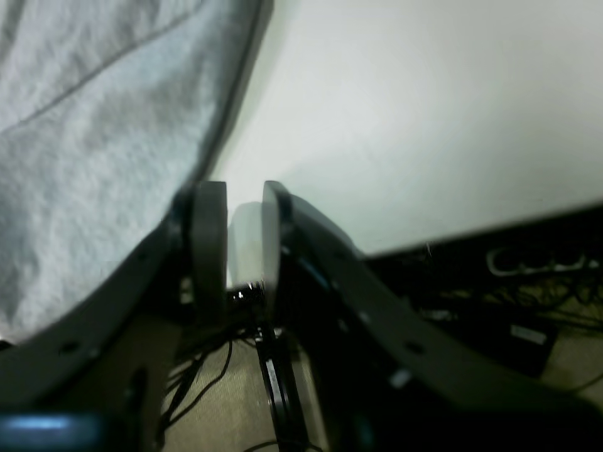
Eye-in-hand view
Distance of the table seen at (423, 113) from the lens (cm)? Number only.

11.4

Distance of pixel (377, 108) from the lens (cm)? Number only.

11.9

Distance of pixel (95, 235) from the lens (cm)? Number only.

15.9

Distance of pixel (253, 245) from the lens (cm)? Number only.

12.6

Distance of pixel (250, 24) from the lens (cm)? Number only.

13.1

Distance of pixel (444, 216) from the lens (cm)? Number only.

11.3

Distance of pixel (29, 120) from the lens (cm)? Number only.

17.6

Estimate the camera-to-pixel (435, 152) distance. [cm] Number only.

11.3

